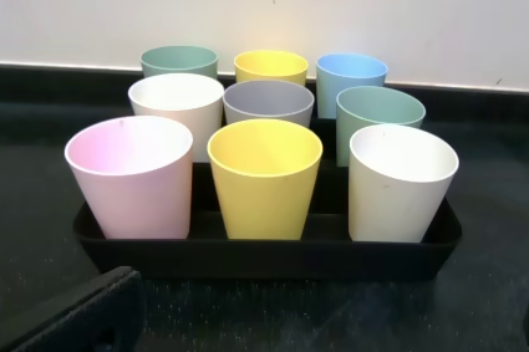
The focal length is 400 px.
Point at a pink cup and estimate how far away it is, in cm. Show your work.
Location: (130, 154)
Opposite edges: (128, 117), (128, 238)
Span in the image = 238 − 117 = 121 px
Physical span ≈ 8.5 cm
Distance from the camera = focal length × physical span ÷ span in the image = 400 × 8.5 ÷ 121 = 28.1 cm
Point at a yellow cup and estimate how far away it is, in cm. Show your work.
Location: (265, 151)
Opposite edges: (265, 120), (265, 238)
Span in the image = 238 − 120 = 118 px
Physical span ≈ 8.4 cm
Distance from the camera = focal length × physical span ÷ span in the image = 400 × 8.4 ÷ 118 = 28.5 cm
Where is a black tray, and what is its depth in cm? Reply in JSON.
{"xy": [324, 256], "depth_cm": 27.2}
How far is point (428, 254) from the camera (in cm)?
27.3
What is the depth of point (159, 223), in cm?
26.7
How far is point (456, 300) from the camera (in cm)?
28.1
